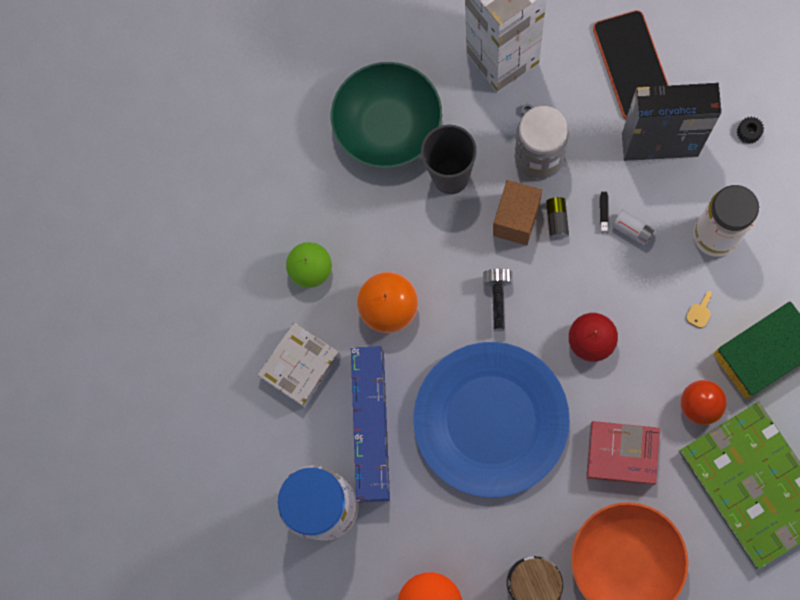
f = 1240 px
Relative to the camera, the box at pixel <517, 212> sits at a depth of 1.59 m.
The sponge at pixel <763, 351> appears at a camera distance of 1.55 m.
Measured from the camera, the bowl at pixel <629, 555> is 1.55 m away.
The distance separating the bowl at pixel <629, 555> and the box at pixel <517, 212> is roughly 0.45 m.
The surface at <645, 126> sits 1.53 m from the camera.
